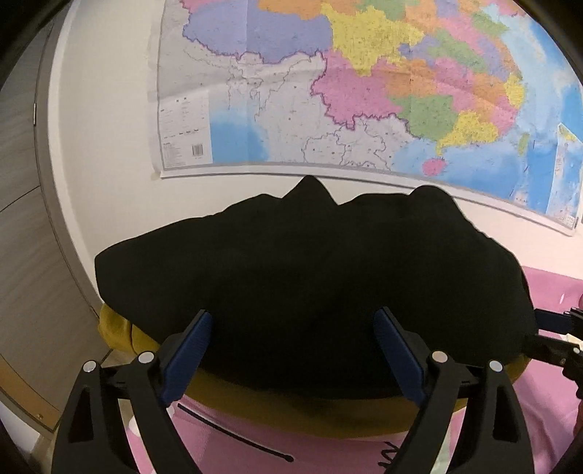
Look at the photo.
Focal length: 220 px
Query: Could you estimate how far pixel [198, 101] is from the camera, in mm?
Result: Somewhere near 309 mm.
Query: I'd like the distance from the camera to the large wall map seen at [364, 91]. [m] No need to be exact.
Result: Roughly 0.24 m.
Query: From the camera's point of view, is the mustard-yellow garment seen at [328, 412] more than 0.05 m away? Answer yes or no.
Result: yes
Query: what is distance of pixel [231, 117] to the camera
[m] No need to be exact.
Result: Pixel [231, 117] sits about 0.31 m away.
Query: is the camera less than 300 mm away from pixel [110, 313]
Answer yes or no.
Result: yes
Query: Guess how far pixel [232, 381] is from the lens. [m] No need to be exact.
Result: I'd say 0.11 m.
